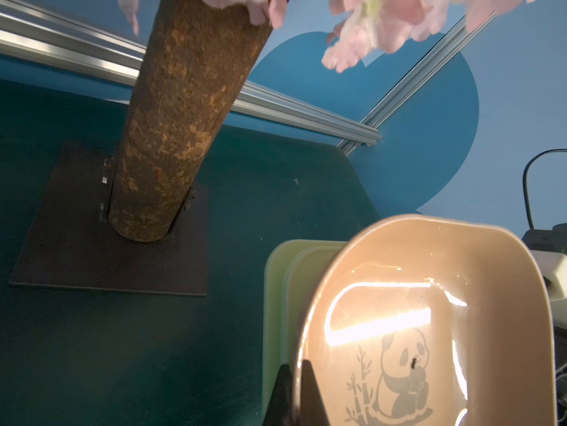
In terms of depth, which comes first from the camera: pixel (x=504, y=177) or pixel (x=61, y=246)?
A: pixel (x=61, y=246)
B: pixel (x=504, y=177)
A: pixel (x=61, y=246)
I need to know if pixel (x=288, y=174) is closer than 8 inches to the camera.
A: No
B: Yes
A: No
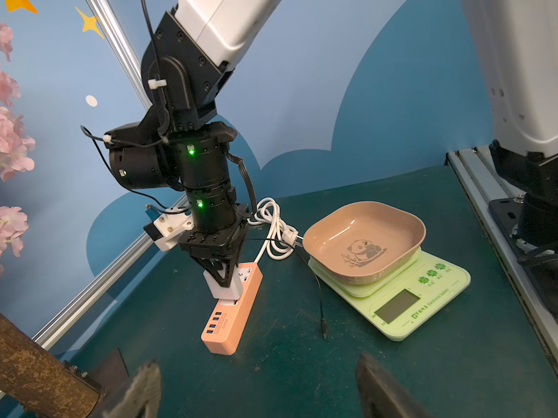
In terms of depth, which comes first from the camera: pixel (x=294, y=395) or pixel (x=363, y=173)?
A: pixel (x=294, y=395)
B: pixel (x=363, y=173)
A: pixel (x=294, y=395)
I need to know if pixel (x=9, y=137) is closer than 5 inches to the camera.
A: No
B: Yes
A: No
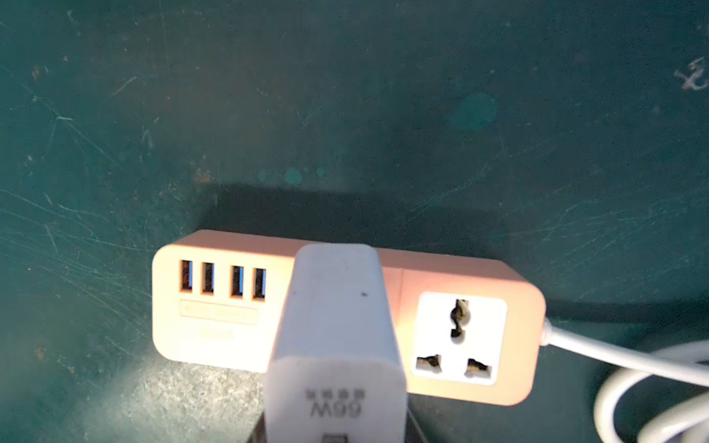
In terms of depth, which comes first from the camera: pixel (x=433, y=83) or pixel (x=207, y=309)?
A: pixel (x=207, y=309)
B: pixel (x=433, y=83)
A: pixel (x=207, y=309)
I need to know if pixel (x=361, y=423) is closer than 6 inches to the camera.
A: Yes
B: No
A: Yes
